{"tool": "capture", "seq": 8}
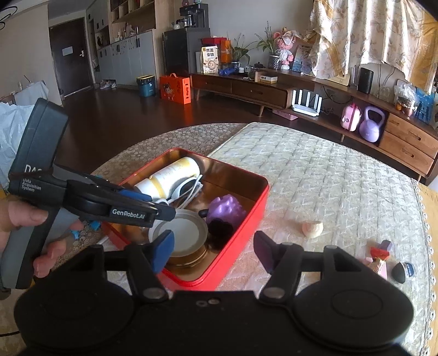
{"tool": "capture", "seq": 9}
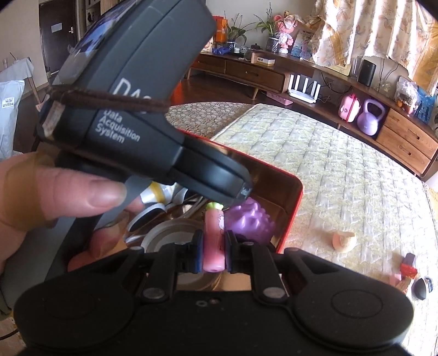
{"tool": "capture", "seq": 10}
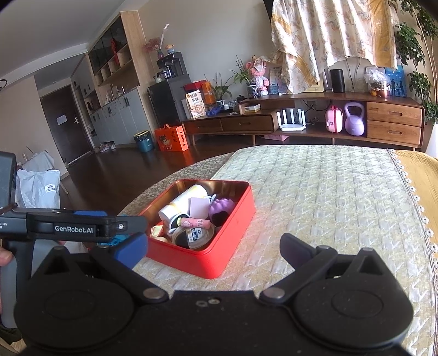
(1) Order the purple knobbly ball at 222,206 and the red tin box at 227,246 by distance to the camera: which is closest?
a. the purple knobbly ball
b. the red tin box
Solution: b.
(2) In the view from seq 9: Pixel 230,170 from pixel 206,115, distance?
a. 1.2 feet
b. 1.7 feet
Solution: a.
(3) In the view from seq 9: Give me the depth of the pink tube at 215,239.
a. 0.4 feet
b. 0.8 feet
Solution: a.
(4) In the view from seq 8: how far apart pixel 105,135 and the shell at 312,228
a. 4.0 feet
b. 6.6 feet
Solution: b.
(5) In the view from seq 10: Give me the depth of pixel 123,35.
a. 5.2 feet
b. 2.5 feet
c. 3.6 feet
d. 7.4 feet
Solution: d.
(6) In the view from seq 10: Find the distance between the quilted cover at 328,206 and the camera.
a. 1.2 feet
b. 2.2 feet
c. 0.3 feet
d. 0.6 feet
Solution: a.
